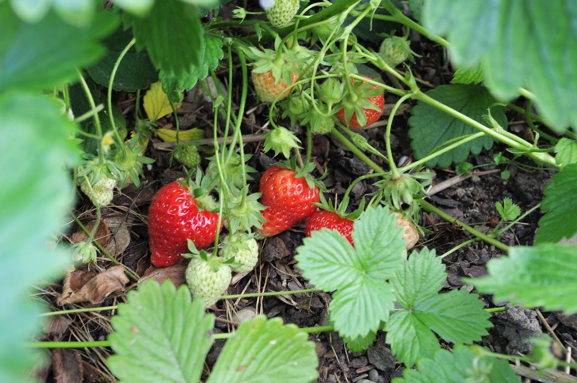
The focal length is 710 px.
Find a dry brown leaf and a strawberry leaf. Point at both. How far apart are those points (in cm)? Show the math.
Dry brown leaf: pixel (95, 287), depth ≈ 31.3 cm
Strawberry leaf: pixel (356, 271), depth ≈ 28.2 cm
Offset in the image plane ≈ 11.3 cm
Depth offset = 31.3 − 28.2 = 3.1 cm
Straight-line distance = √(offset in the image plane² + depth offset²) = √(11.3² + 3.1²) = 11.7 cm
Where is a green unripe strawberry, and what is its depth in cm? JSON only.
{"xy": [208, 280], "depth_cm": 30.2}
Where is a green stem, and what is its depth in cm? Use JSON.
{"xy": [492, 132], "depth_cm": 32.9}
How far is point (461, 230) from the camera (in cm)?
36.2
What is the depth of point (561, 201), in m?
0.310
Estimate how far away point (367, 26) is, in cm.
40.6
